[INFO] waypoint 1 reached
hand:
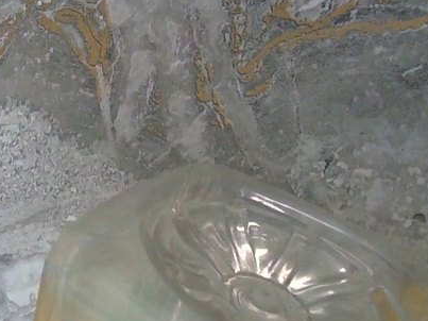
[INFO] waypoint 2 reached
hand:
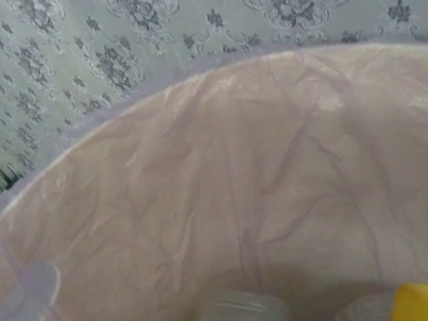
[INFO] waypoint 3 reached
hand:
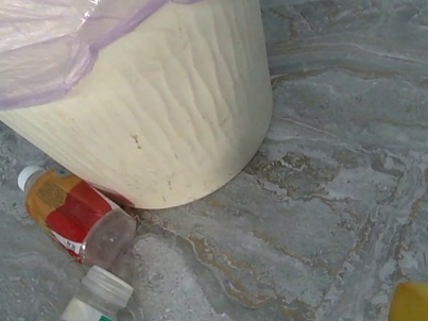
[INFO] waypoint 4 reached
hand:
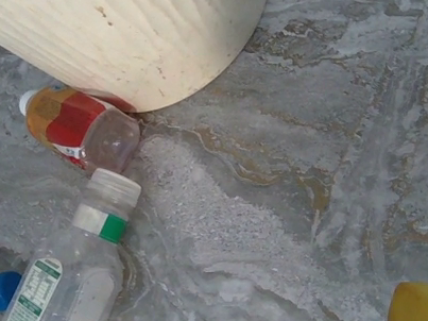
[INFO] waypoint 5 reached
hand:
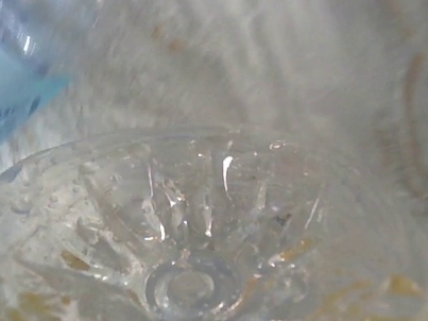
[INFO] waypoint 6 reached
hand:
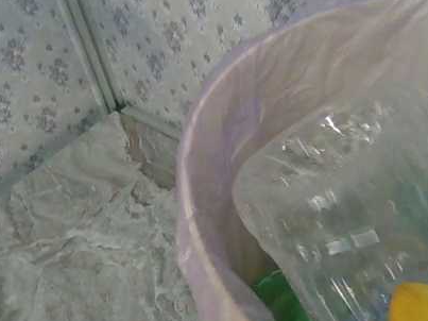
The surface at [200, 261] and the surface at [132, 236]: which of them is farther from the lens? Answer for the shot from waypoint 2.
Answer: the surface at [200, 261]
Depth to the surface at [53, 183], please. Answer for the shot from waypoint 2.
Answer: around 0.196 m
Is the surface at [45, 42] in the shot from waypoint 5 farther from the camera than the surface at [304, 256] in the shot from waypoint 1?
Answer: yes
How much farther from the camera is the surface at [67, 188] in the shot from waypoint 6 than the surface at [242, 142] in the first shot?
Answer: 0.506 m
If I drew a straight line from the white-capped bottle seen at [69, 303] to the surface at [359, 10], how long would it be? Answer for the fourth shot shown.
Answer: around 0.299 m
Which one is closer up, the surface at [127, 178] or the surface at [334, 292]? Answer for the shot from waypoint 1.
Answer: the surface at [334, 292]
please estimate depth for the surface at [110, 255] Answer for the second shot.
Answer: around 0.228 m
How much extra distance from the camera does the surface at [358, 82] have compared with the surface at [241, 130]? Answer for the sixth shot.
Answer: around 0.041 m
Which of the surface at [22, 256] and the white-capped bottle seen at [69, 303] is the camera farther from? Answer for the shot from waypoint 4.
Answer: the surface at [22, 256]
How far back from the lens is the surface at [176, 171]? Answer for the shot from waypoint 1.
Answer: around 0.113 m
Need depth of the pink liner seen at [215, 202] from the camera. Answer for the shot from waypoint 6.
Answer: around 0.202 m
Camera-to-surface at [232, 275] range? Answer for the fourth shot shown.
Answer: around 0.288 m
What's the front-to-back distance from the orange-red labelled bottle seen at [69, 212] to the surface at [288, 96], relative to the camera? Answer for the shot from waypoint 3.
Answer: around 0.074 m
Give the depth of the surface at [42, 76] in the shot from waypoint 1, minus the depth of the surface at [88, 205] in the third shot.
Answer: -0.218 m
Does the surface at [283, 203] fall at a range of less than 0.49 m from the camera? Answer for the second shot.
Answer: yes
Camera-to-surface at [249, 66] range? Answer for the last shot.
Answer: around 0.236 m
